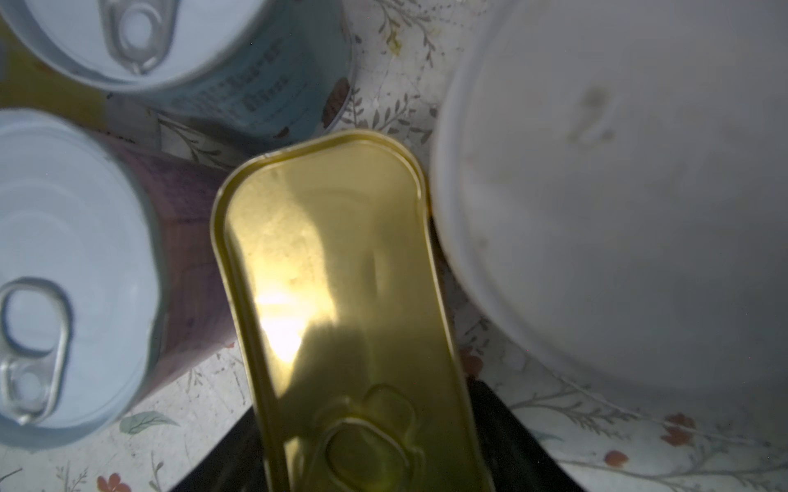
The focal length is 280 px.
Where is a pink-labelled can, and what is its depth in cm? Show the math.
Location: (116, 313)
Endpoints: (117, 140), (117, 417)
Size in pixels = 417 - 140 = 277 px
Actual size ≈ 6.1 cm
Depth = focal length × actual size / size in pixels = 280 × 6.1 / 277 = 6.2 cm
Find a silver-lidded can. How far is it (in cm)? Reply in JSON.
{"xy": [242, 67], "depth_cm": 6.3}
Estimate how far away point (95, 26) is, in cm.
6.1
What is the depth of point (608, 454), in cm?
10.9
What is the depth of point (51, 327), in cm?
6.6
